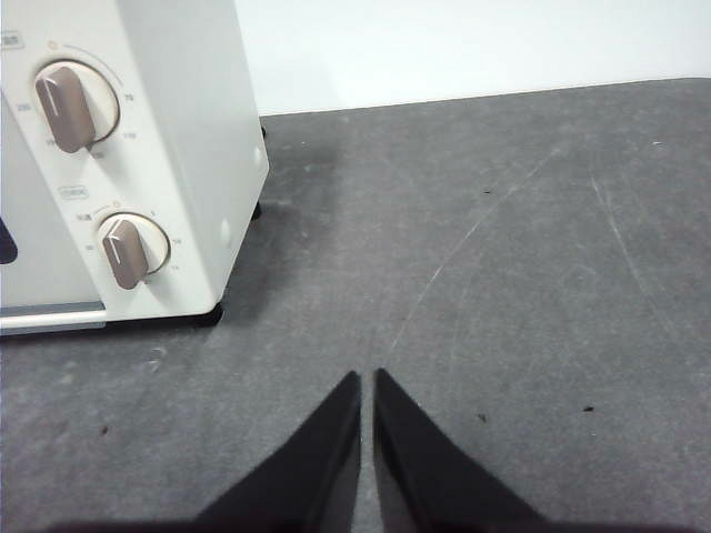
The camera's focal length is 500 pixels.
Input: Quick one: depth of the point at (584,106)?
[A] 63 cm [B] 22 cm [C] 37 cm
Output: A
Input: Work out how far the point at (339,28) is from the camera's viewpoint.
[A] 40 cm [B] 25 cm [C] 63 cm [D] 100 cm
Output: C
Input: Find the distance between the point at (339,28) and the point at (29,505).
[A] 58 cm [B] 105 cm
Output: A
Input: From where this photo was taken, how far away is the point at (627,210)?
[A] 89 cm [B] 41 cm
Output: B
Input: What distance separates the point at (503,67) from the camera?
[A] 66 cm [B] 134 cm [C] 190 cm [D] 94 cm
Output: A
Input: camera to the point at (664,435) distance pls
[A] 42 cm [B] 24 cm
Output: B
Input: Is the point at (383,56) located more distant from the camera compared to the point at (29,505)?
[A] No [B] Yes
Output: B
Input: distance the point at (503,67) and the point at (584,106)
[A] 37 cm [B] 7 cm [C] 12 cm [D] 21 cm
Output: C
